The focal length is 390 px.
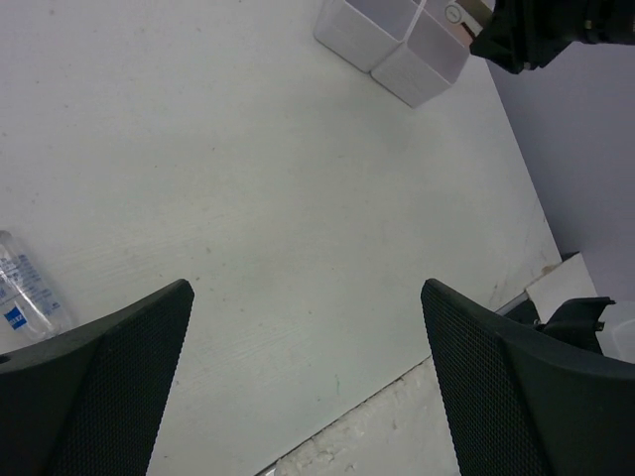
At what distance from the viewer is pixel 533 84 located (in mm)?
691

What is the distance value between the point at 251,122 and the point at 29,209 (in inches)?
8.79

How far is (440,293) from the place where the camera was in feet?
0.426

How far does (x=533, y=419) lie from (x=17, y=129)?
39.6cm

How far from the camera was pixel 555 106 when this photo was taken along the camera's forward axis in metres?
0.674

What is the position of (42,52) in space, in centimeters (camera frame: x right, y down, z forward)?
(-24.5, -16.5, 33.3)

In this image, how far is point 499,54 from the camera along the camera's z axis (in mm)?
406

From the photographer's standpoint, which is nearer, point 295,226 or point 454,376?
point 454,376

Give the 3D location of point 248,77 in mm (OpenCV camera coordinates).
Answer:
(-85, -185, 435)

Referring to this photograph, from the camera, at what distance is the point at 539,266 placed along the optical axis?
655 millimetres

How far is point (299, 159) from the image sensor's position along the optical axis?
1.467 ft

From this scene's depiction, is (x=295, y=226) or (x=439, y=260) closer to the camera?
(x=295, y=226)

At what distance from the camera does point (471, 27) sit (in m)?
0.433

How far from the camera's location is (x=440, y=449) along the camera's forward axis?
1.505ft

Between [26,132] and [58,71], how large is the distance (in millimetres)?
64

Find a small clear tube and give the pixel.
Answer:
[21, 294]

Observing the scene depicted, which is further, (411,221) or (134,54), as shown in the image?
(411,221)

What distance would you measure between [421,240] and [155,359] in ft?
1.465
